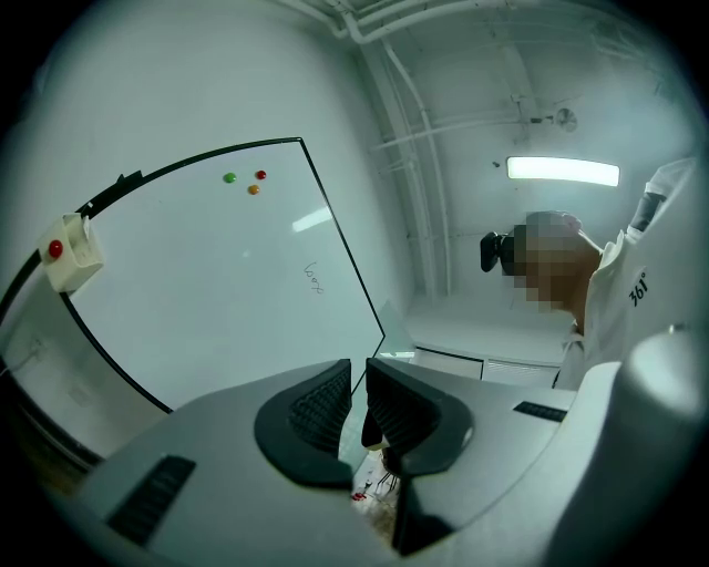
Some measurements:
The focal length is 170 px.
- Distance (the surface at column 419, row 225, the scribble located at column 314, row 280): 1.99 meters.
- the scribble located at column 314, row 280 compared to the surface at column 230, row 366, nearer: The surface at column 230, row 366.
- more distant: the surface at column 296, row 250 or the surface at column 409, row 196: The surface at column 409, row 196.
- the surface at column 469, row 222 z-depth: 1.97 meters.
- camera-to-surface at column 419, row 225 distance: 2.15 meters.
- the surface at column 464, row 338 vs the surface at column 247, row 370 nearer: The surface at column 247, row 370.
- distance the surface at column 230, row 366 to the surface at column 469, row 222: 2.71 meters.
